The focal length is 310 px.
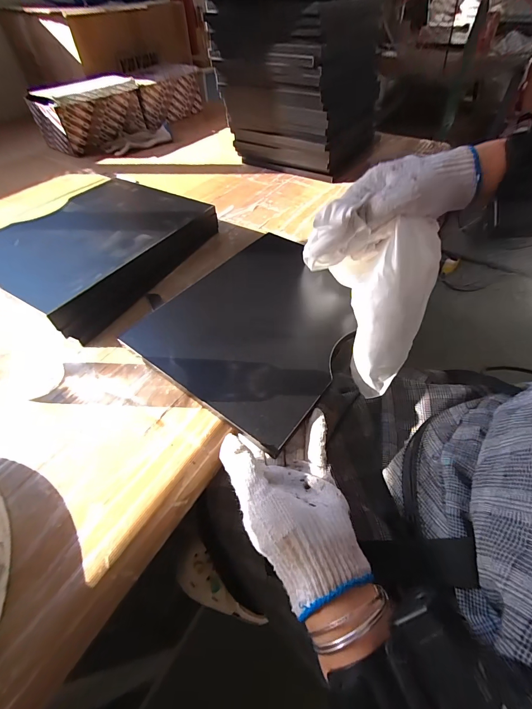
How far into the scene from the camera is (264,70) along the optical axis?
58.3 cm

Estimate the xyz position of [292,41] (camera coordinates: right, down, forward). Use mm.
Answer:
(45, -538, 536)

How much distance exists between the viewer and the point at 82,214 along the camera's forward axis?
0.489 metres

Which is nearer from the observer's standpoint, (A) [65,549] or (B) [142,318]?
(A) [65,549]

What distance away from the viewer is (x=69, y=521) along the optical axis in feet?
0.825

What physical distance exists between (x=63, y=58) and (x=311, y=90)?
0.787m

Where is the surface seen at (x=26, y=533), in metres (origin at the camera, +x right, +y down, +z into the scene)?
(-0.190, 0.141, 0.248)

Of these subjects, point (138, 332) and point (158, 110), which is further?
point (158, 110)

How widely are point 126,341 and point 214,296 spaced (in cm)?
12.2

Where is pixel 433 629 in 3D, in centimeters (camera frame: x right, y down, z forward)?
(9.0, 14.8, 16.9)

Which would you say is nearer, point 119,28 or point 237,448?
point 237,448

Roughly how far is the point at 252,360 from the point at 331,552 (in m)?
0.191

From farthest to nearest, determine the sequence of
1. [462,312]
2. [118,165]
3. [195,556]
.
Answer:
[462,312] → [118,165] → [195,556]

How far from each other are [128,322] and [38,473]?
0.629 feet

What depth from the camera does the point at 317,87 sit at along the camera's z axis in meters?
0.565

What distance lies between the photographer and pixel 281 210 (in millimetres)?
602

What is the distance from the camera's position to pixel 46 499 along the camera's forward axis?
0.263 m

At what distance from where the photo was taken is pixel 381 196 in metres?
0.308

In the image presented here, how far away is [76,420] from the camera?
0.314 meters

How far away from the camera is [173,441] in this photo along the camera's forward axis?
297 millimetres

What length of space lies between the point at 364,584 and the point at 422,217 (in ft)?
1.097

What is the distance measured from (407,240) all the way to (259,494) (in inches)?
11.17

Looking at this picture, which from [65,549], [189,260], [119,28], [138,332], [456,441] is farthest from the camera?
[119,28]
